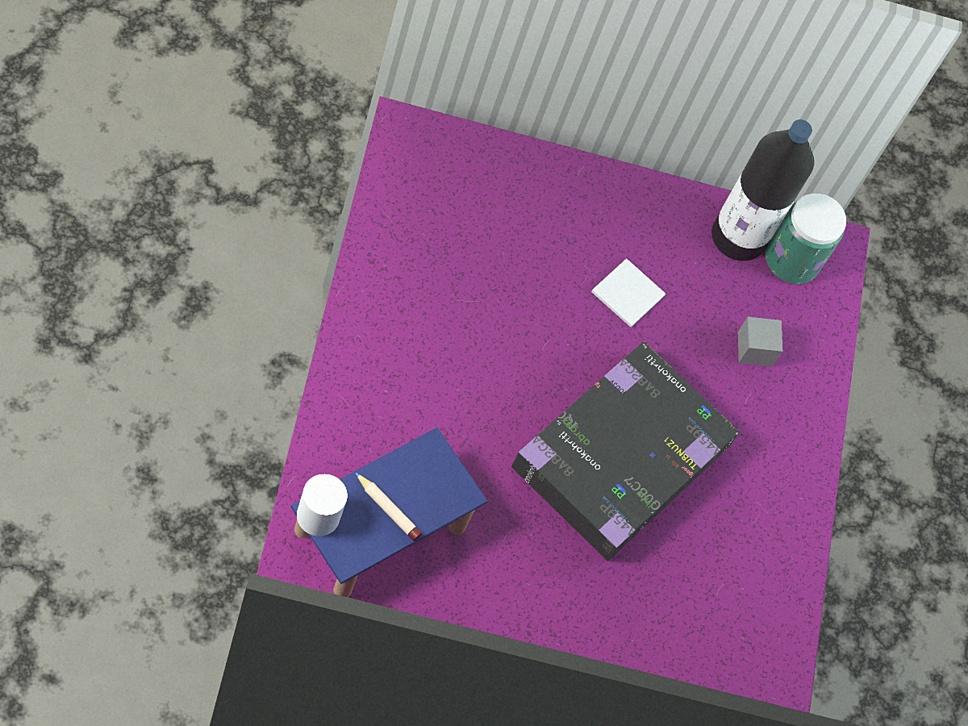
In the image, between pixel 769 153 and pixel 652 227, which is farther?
pixel 652 227

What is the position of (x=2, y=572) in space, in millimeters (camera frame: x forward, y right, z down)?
(3939, -846, 367)

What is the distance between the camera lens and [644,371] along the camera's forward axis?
325.4 centimetres

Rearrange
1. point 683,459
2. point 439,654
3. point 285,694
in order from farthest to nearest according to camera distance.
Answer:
point 683,459
point 285,694
point 439,654

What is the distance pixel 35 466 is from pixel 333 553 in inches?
47.50

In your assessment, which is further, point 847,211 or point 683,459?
point 847,211

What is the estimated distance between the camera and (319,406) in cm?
319.1

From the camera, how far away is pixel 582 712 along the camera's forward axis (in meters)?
2.843

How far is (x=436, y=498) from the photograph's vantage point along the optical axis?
306.1 cm

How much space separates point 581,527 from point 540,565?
0.080 meters

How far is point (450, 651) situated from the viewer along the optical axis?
2743 mm

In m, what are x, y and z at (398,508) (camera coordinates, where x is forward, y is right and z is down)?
(3.029, -0.116, 0.197)

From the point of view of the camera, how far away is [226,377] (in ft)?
13.739

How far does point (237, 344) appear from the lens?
4.222 m

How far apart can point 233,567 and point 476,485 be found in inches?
41.66

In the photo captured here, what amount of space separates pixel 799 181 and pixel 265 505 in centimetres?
131.4

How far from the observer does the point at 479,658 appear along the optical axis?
2746mm
